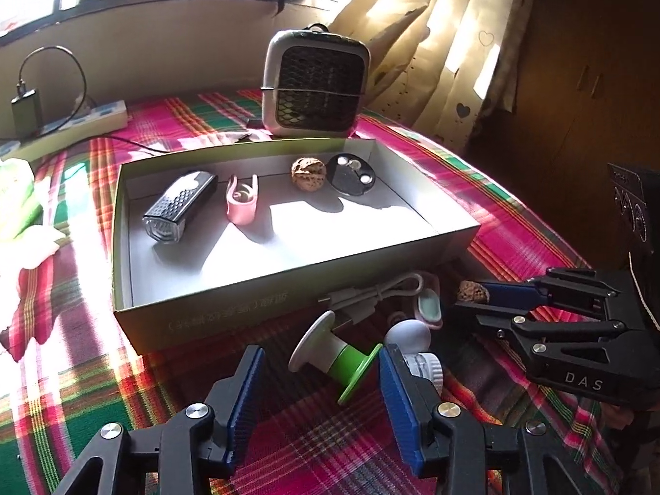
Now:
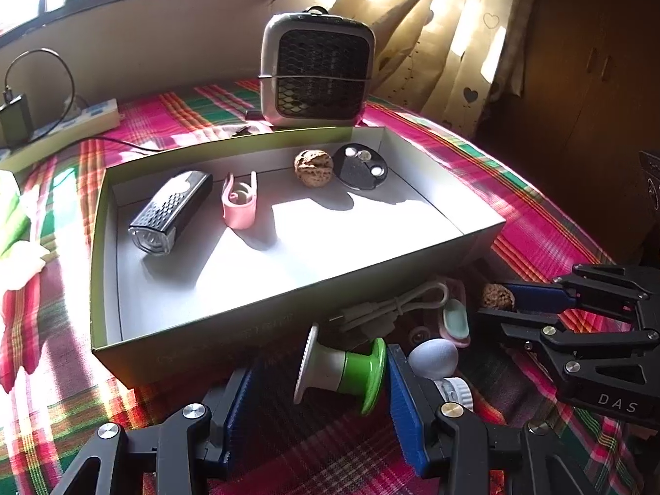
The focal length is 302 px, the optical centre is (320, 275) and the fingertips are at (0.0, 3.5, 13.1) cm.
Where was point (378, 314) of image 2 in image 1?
[361, 299]
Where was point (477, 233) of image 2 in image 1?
[452, 234]
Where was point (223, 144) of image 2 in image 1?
[226, 149]
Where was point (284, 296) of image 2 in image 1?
[279, 275]
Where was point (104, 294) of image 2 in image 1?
[121, 270]
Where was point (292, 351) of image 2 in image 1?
[285, 329]
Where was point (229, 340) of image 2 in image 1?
[231, 311]
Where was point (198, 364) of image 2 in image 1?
[202, 334]
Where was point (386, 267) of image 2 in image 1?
[368, 257]
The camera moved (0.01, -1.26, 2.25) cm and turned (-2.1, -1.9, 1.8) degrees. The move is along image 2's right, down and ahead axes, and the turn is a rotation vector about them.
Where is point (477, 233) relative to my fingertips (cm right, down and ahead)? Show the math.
Same point in image 1: (452, 234)
Lens distortion: large, but it mostly cancels out here
Corrected for the turn = (452, 234) rotated by (2.1, 1.9, -1.8) degrees = (463, 218)
Parallax in y = 218 - 233 = -15 px
Pixels from centre = 218 - 275 = -57 px
Depth = (focal length * move down - pixels from centre * move ahead) / parallax = (302 * (-1.26) - (-57) * 2.25) / (-15) = (-380.52 - (-128.25)) / (-15) = -252.27 / (-15) = 16.8 cm
Right of the camera ~ 9.6 cm
Down from the camera ~ -2.6 cm
Offset = (right, down, depth) - fingertips = (9.6, -2.6, 16.8) - (0.0, 3.5, 13.1) = (9.6, -6.1, 3.7) cm
If I closed now, would that point be between the fingertips? no
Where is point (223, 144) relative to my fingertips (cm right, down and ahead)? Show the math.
Same point in image 1: (226, 149)
Lens distortion: too large to triangulate
Depth ~ 19.5 cm
Right of the camera ~ -7.0 cm
Down from the camera ~ -9.4 cm
Offset = (right, down, depth) - fingertips = (-7.0, -9.4, 19.5) - (0.0, 3.5, 13.1) = (-7.0, -12.9, 6.4) cm
If I closed now, would that point be between the fingertips? no
